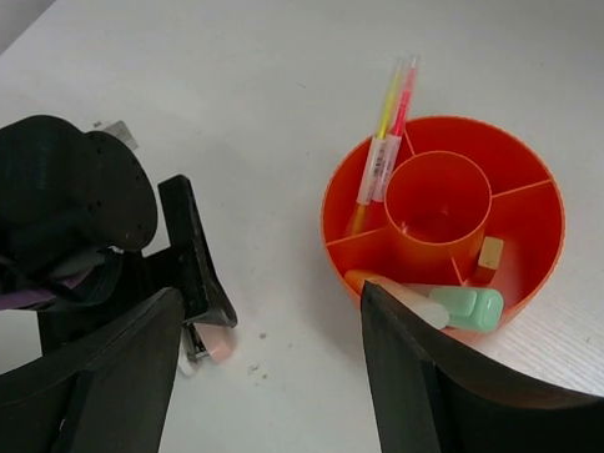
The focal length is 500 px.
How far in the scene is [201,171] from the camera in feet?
1.59

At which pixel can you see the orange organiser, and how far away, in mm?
[526,252], 335 mm

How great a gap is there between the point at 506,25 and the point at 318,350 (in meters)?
0.35

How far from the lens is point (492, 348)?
1.191 feet

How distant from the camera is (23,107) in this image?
0.58 meters

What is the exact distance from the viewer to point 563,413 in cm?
4.2

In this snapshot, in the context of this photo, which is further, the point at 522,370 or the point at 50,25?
the point at 50,25

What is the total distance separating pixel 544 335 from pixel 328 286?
165mm

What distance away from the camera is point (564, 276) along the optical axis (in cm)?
37.2

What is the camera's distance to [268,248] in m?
0.43

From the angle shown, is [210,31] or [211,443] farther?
[210,31]

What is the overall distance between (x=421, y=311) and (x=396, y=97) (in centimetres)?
14.6

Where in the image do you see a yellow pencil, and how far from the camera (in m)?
[372,165], 0.345 m

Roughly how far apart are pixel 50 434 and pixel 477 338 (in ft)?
1.12

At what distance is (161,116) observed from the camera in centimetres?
52.5

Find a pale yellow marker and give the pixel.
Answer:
(417,302)

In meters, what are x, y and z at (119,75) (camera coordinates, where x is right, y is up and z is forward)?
(-0.212, 0.175, 0.566)

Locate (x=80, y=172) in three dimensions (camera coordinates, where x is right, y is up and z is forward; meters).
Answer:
(-0.088, 0.021, 0.194)

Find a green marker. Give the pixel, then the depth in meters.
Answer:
(468, 306), 0.256 meters

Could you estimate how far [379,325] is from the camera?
0.12m

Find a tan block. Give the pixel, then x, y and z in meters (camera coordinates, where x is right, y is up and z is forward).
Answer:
(491,257), at (0.125, -0.021, 0.329)

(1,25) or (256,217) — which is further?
(1,25)
